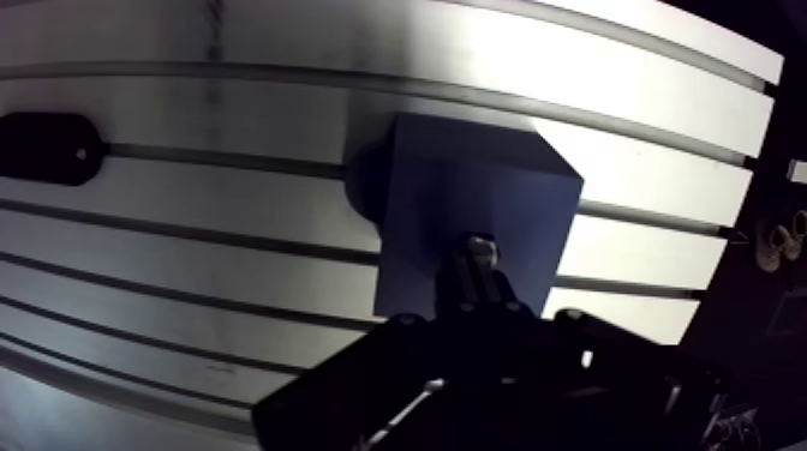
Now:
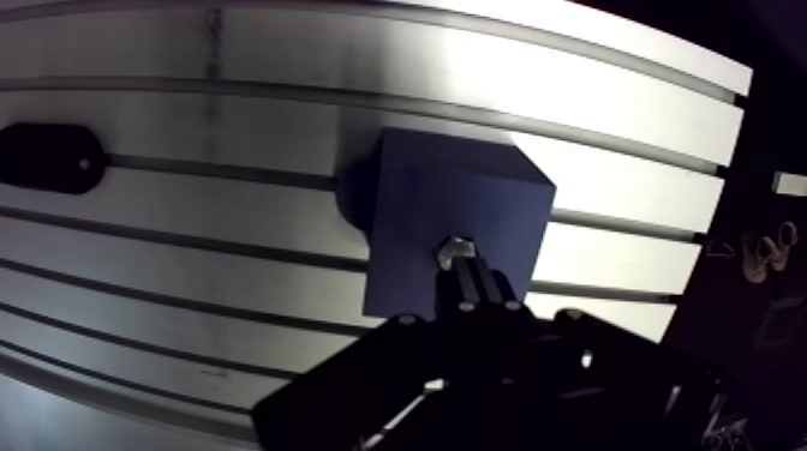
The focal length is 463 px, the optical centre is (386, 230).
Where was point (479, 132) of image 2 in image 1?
[500, 118]
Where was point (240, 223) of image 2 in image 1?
[245, 214]
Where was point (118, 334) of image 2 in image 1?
[121, 328]
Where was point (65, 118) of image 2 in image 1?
[61, 106]
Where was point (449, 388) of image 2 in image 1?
on the gripper
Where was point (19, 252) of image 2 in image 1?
[19, 245]
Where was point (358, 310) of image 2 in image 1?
[369, 304]
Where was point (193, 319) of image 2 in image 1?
[198, 314]
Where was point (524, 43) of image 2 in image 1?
[547, 24]
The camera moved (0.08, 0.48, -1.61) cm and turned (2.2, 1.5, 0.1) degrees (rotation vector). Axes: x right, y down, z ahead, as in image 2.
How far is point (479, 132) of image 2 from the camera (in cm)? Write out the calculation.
Same point in image 1: (500, 118)
Lens distortion: small
With the camera's turn undone = (500, 118) rotated by (-2.2, -1.5, -0.1) degrees = (486, 137)
Disparity in x = 486 − 479 = 7 px, too small to triangulate
Depth ≈ 24.4 cm
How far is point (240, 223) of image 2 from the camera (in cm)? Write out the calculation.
Same point in image 1: (245, 214)
Lens distortion: small
With the camera's turn undone = (245, 214) rotated by (-2.2, -1.5, -0.1) degrees = (232, 232)
Disparity in y = 232 − 223 = 9 px, too small to triangulate
Depth ≈ 27.0 cm
